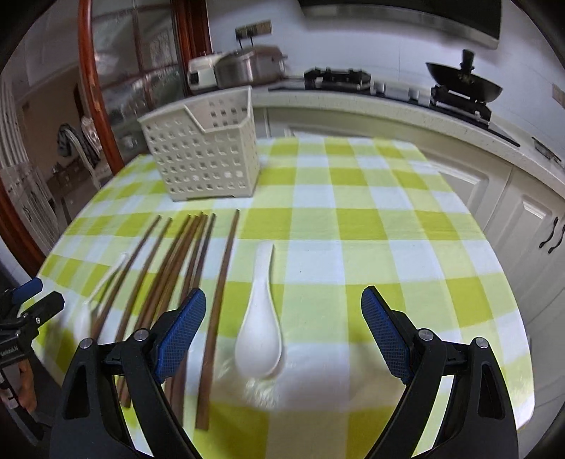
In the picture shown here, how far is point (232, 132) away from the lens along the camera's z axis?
0.786 ft

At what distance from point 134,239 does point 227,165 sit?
17.4 centimetres

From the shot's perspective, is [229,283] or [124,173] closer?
[229,283]

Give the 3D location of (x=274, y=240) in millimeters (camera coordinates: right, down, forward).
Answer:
(-11, 8, 243)

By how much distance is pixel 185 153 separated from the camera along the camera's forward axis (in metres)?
0.262

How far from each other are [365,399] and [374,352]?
40 millimetres

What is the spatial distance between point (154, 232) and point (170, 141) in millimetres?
130

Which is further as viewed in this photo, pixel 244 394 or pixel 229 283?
pixel 229 283

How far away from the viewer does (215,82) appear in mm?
900

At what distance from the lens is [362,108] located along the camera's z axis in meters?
0.440

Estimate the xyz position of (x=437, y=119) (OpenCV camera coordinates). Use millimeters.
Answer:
(349, -261, 354)

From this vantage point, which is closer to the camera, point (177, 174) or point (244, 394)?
point (244, 394)

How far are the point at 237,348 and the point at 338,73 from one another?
812 millimetres

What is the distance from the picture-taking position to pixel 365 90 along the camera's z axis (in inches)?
21.70

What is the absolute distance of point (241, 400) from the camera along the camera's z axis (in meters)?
0.125

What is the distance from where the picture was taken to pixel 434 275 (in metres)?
0.187

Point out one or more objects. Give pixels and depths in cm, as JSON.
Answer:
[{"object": "basket", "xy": [208, 159], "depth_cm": 26.7}]

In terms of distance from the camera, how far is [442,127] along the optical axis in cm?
35.7
